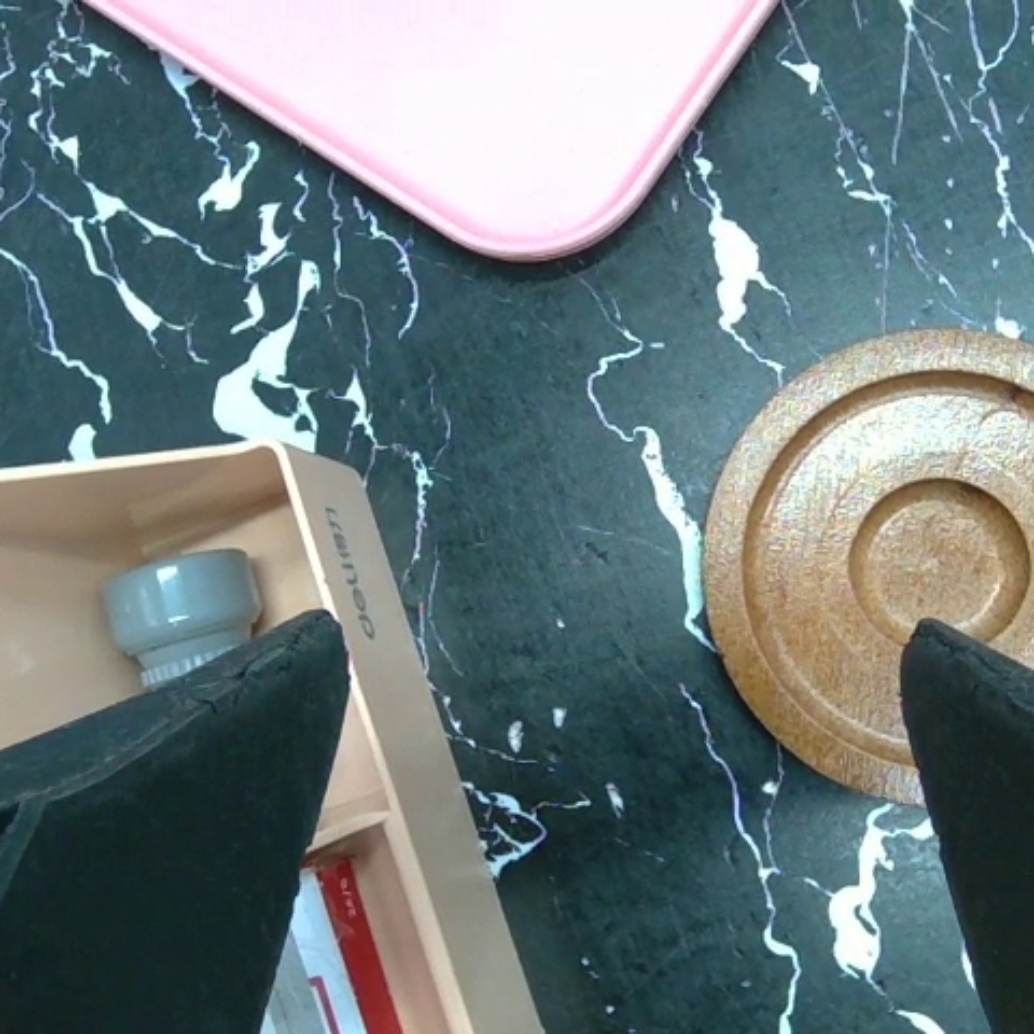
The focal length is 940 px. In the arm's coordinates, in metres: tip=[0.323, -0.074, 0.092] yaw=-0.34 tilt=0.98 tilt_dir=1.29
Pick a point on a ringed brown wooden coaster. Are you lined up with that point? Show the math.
Ringed brown wooden coaster: pixel (946, 490)
Spot straight below the gripper: (651, 631)
Error right in the picture ≈ 0.069 m
Error up in the picture ≈ 0.033 m
Picture right, in the arm's axes = (cos(yaw), sin(yaw)) = (cos(-0.34), sin(-0.34)) = (0.943, -0.333)
Picture up, in the arm's axes = (-sin(yaw), cos(yaw)) = (0.333, 0.943)
Move = error right × picture right + error up × picture up = 0.069 × (0.943, -0.333) + 0.033 × (0.333, 0.943) = (0.076, 0.008) m
Goal = tip + move = (0.323, -0.074) + (0.076, 0.008) = (0.399, -0.066) m
Length of the move = √(0.076² + 0.008²) = 0.076 m
Lined up (within 0.02 m)? 0.076 ≥ 0.02, so no
